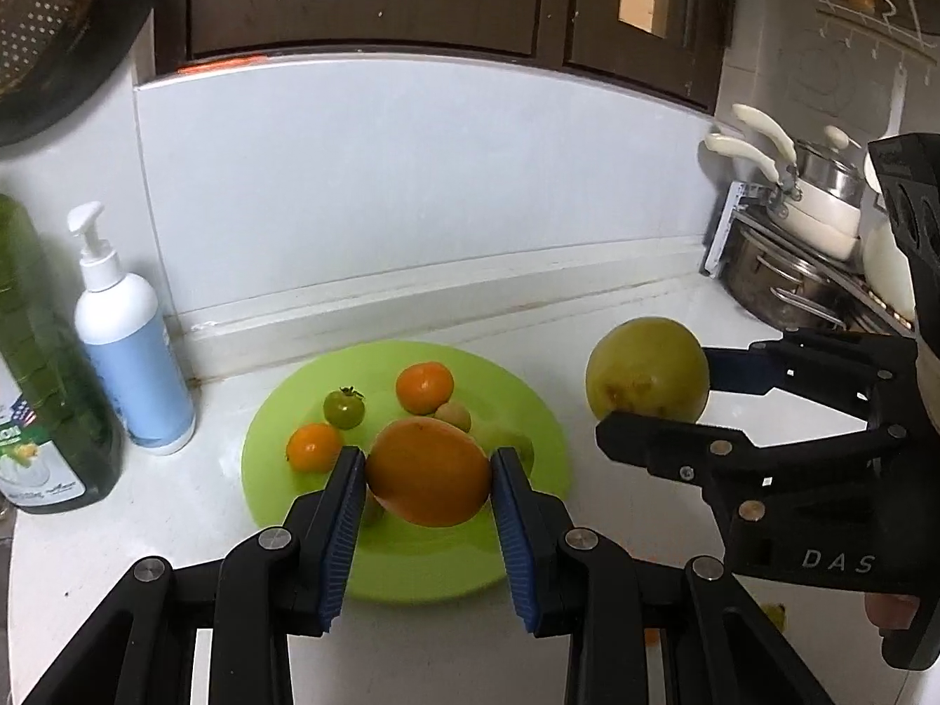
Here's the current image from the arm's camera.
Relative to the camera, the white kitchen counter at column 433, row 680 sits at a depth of 177 millimetres.
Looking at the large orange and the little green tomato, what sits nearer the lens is the large orange.
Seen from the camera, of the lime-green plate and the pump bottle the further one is the lime-green plate.
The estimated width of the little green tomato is 31 millimetres.
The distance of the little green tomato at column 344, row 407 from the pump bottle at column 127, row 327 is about 158 millimetres.
